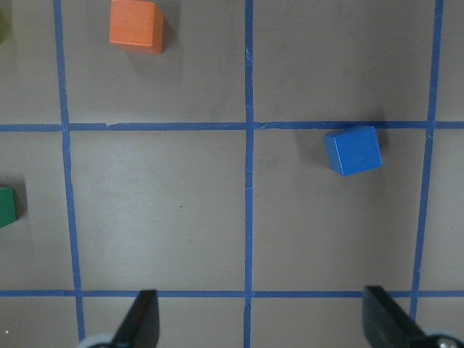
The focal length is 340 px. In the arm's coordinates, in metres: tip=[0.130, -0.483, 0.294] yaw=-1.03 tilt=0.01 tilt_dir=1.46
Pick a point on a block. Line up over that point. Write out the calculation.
Block: pixel (135, 21)
Spot straight below the gripper: (245, 195)
Offset right in the image ≈ -0.122 m
Offset up in the image ≈ 0.211 m
Image right, in the arm's axes = (cos(yaw), sin(yaw)) = (cos(-1.03), sin(-1.03)) = (0.515, -0.857)
Image up, in the arm's axes = (-sin(yaw), cos(yaw)) = (0.857, 0.515)
Move = offset right × image right + offset up × image up = -0.122 × (0.515, -0.857) + 0.211 × (0.857, 0.515) = (0.118, 0.213) m
Goal = tip + move = (0.130, -0.483) + (0.118, 0.213) = (0.248, -0.270) m
Distance to move = √(0.118² + 0.213²) = 0.244 m
Lined up already (within 0.02 m)? 0.244 ≥ 0.02, so no
